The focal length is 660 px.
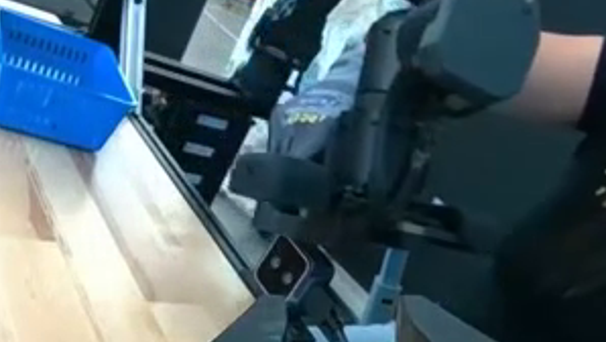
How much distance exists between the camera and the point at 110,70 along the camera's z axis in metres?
0.63

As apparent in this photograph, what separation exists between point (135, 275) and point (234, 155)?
1.600 feet

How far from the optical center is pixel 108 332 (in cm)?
37.4

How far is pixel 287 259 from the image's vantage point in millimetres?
473

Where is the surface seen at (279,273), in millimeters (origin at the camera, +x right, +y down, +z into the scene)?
(-17, 75, 474)

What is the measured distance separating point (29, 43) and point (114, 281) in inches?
11.90

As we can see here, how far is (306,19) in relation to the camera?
86.9 centimetres

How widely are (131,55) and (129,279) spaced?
13.57 inches

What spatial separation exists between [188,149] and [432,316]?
0.80 metres

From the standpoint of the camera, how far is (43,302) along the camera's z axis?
37.0 centimetres

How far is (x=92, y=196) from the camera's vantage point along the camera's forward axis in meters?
0.51

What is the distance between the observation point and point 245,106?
90.1 cm

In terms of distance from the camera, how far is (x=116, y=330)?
380 mm

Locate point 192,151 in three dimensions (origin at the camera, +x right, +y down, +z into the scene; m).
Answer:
(-0.147, -0.025, 0.876)

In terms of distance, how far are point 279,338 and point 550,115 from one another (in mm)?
562

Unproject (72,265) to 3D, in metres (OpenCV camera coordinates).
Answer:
(-0.148, 0.061, 0.415)

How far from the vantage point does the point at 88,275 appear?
0.41m

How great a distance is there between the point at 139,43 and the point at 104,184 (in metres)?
0.23
